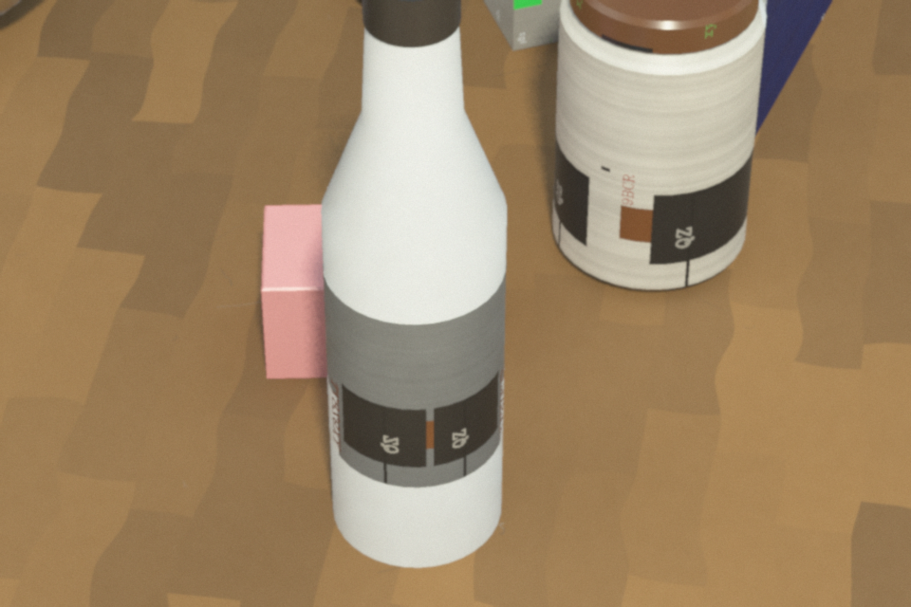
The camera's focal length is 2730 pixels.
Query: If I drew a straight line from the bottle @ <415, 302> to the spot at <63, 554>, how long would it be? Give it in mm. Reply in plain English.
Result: distance from the bottle @ <415, 302> to the spot at <63, 554> is roughly 176 mm
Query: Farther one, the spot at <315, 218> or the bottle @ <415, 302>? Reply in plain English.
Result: Of the spot at <315, 218> and the bottle @ <415, 302>, the more remote from the camera is the spot at <315, 218>.
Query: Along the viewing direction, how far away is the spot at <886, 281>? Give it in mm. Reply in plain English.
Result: Looking through the camera, the spot at <886, 281> is about 1062 mm away.
